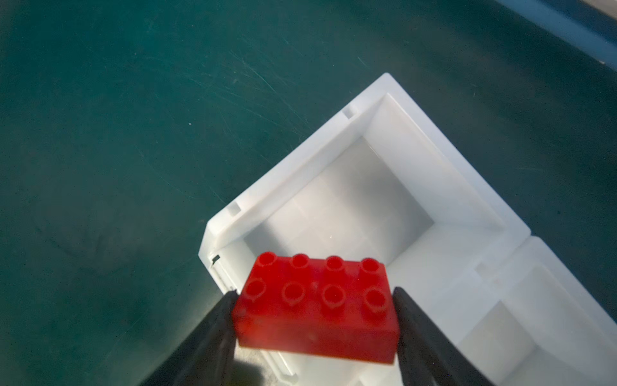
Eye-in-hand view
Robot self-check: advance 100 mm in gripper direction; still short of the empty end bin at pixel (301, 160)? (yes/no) no
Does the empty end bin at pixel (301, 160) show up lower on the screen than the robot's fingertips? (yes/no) no
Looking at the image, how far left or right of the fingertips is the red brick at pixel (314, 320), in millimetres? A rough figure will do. right by 2 mm
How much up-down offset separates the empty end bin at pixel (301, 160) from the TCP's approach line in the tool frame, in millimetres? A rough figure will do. up by 41 mm
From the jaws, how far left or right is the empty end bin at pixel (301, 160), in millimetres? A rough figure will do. left by 5 mm
